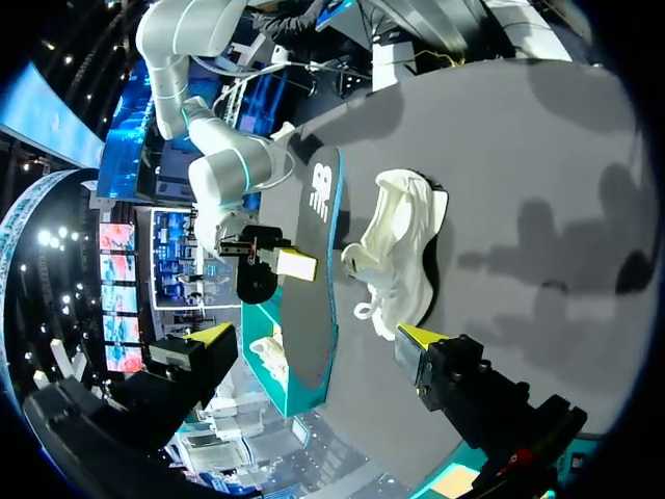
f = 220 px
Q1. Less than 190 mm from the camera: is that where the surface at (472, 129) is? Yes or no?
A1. No

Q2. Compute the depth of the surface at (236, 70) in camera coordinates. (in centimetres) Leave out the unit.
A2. 153.9

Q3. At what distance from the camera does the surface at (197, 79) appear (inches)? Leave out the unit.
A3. 62.8

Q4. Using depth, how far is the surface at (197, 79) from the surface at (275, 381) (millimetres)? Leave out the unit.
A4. 2824

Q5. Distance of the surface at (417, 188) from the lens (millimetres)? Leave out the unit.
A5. 293

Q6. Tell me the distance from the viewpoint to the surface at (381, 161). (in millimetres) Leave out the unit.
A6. 440

